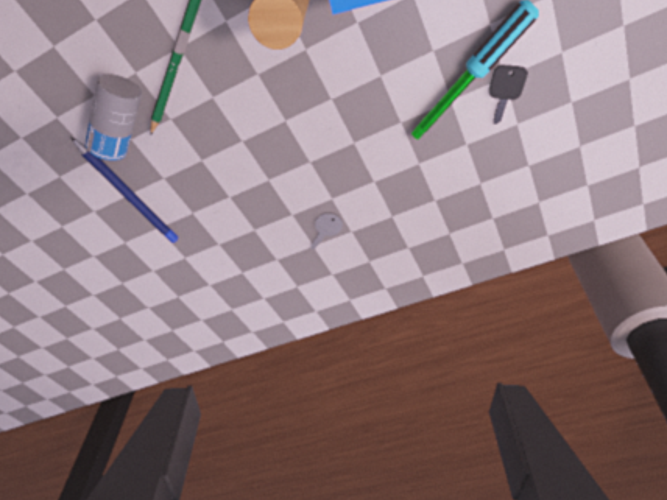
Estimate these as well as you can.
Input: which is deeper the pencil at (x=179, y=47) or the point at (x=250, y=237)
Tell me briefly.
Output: the point at (x=250, y=237)
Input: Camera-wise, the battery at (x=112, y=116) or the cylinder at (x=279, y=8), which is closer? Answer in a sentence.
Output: The closer one is the cylinder.
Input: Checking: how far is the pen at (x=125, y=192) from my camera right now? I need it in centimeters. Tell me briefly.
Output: Close to 46.8 centimeters.
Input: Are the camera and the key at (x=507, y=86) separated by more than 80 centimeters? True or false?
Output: False
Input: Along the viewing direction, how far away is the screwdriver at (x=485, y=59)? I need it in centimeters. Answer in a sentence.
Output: Its depth is about 37.1 centimeters.
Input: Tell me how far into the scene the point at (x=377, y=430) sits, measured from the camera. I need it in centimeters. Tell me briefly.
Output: About 231.2 centimeters from the camera.
